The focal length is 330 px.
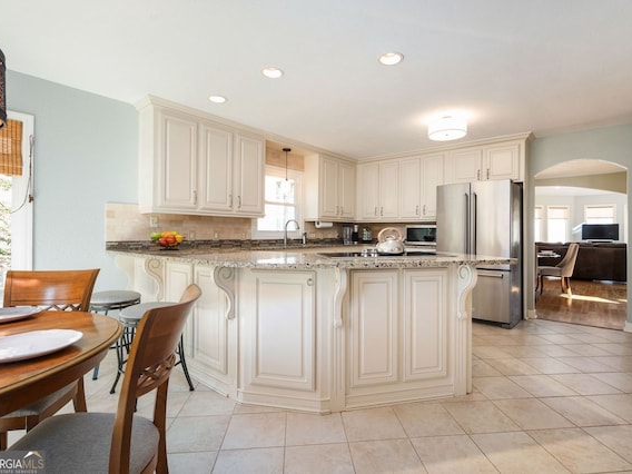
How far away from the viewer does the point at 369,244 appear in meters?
5.58

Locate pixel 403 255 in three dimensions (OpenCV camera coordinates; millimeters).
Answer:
(687, 143, 2565)

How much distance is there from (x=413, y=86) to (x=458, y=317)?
6.20 feet

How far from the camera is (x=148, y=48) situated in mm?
2304

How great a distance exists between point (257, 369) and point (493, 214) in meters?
3.24

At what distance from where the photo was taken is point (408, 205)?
4971 mm

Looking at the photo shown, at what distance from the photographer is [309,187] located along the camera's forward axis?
4936 mm

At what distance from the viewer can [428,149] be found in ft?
15.4

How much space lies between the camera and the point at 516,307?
156 inches

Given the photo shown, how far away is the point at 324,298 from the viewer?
2.00 meters

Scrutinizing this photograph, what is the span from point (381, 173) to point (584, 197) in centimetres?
926

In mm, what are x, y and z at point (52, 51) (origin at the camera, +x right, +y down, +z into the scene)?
(-1810, -1281, 2395)

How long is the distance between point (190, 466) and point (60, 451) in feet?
2.62

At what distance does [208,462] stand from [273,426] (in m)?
0.39

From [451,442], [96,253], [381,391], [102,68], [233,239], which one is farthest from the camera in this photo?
[233,239]

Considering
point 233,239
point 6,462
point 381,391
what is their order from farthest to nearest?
point 233,239 > point 381,391 > point 6,462

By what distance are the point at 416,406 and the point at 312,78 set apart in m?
2.50

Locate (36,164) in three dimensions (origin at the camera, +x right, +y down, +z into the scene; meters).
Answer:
(-2.25, -0.59, 2.81)

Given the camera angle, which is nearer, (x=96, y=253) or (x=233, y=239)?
(x=96, y=253)

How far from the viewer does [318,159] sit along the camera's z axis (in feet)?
15.9

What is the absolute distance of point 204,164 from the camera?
3510mm

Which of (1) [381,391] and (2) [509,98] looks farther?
(2) [509,98]

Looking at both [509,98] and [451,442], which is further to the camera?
[509,98]
